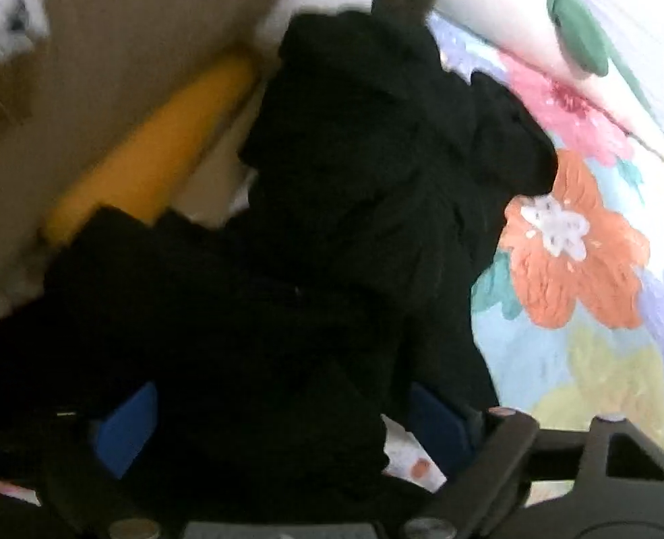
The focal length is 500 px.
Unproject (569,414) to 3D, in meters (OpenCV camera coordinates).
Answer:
(0.135, 0.079, 0.252)

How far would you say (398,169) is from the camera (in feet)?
0.630

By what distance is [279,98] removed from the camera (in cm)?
21.3

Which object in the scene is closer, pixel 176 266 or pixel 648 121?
pixel 176 266

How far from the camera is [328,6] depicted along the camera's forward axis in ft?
0.775

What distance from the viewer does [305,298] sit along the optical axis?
0.522ft

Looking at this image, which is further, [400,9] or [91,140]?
[400,9]

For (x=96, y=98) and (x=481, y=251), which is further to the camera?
(x=481, y=251)

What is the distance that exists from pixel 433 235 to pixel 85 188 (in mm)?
130

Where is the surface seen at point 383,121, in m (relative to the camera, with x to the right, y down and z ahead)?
(0.023, -0.062, 0.207)

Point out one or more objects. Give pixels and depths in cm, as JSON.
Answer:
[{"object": "orange roll", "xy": [152, 155], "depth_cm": 18.8}, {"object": "floral quilt", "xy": [611, 337], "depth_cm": 28.9}]

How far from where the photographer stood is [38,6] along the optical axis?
9.6 centimetres

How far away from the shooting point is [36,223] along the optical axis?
144 millimetres

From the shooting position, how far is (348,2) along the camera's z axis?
0.251 m

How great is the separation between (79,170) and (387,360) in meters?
0.133

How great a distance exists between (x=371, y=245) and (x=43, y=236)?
0.114 m

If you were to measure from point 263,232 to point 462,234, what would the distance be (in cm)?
11.6

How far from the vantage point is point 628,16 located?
65.8 cm
